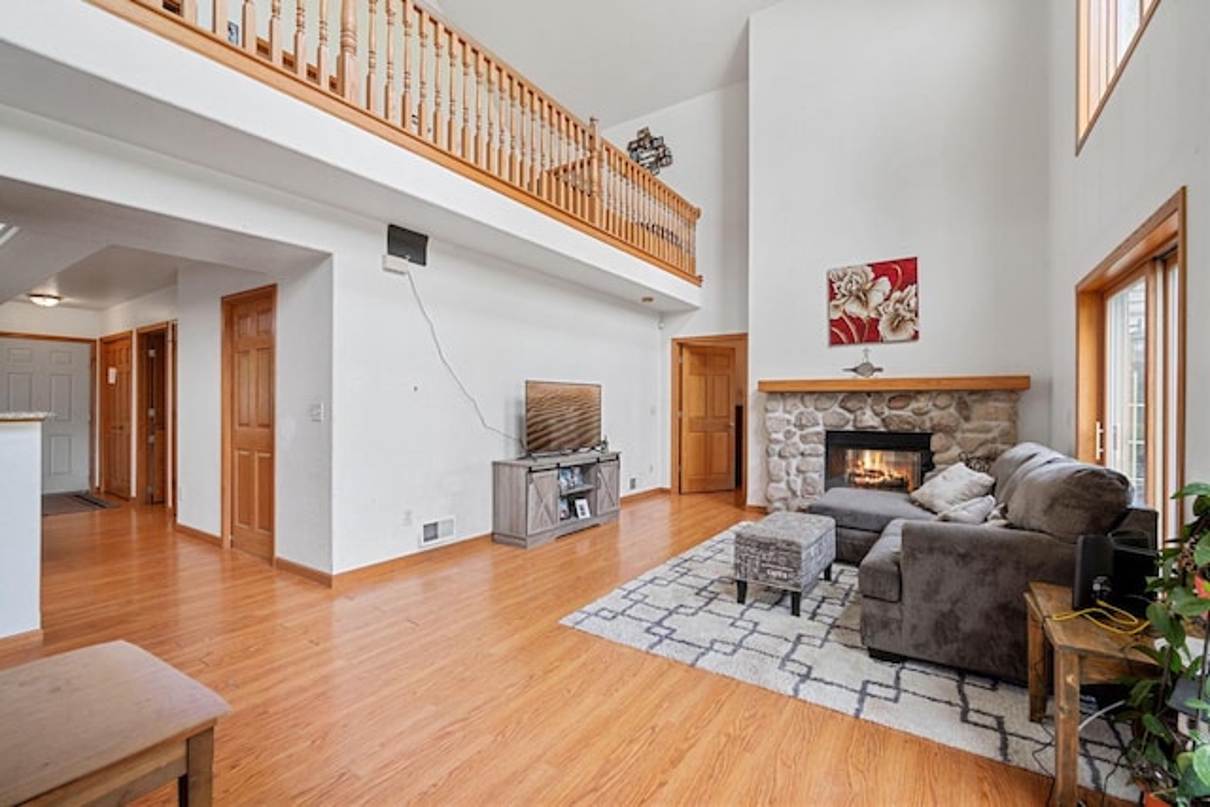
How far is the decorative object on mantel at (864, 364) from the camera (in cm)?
511.3
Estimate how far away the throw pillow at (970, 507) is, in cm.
284.8
